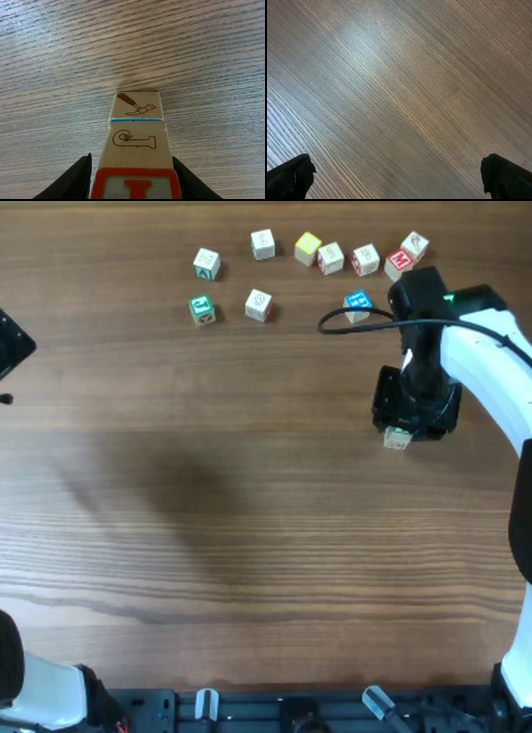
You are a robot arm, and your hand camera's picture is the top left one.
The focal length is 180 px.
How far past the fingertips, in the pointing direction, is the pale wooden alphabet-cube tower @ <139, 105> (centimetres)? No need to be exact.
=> roughly 2cm
